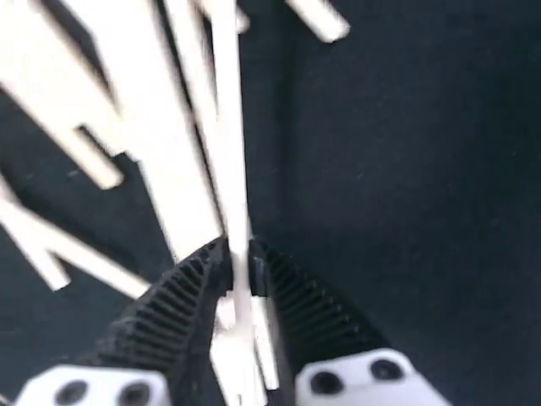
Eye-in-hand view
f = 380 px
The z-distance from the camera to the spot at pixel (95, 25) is 11.3 cm.
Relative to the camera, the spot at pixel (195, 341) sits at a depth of 9.2 cm.
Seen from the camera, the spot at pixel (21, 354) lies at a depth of 15.9 cm.
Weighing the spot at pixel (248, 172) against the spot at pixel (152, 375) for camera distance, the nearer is the spot at pixel (152, 375).
